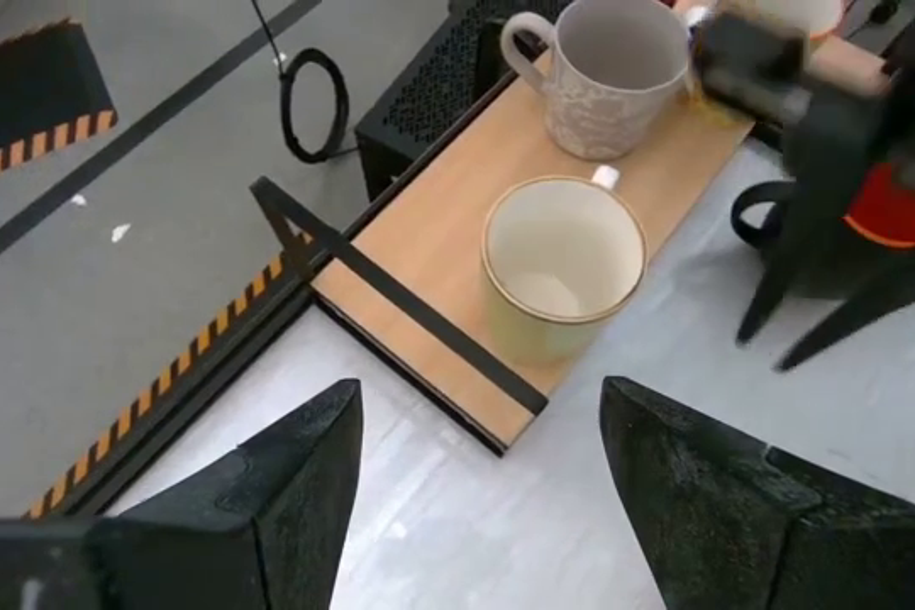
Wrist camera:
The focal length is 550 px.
Operator: Homework: in the wrist camera image, how far above or below the gripper axis is the mug @ [617, 43]? Reply in plain English.
Robot: Around 10.7 cm up, I think.
Operator: I need to line up with the mug @ [617, 43]. How far sideways? Reply in plain English.
Robot: From here, 13.3 cm right.
